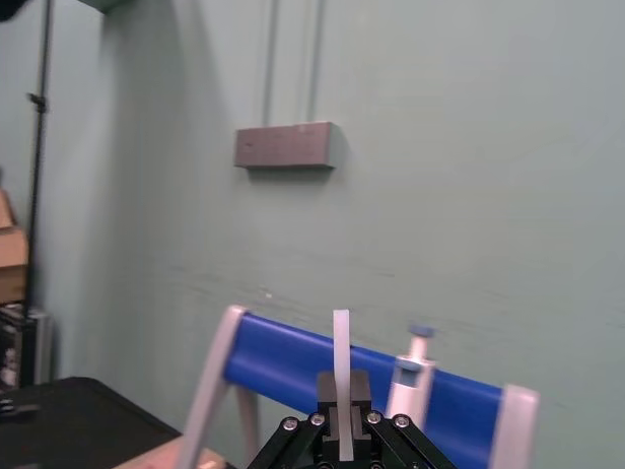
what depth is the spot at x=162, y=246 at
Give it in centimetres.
115.5
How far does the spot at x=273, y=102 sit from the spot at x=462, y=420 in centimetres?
79.9
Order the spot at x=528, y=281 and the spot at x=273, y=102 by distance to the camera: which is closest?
spot at x=528, y=281
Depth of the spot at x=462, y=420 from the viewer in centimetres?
28.6
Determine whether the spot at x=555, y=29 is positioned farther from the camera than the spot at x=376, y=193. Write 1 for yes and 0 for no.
0
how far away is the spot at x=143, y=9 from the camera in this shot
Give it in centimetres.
126.8
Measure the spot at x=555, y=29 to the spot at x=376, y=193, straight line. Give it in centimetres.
37.1
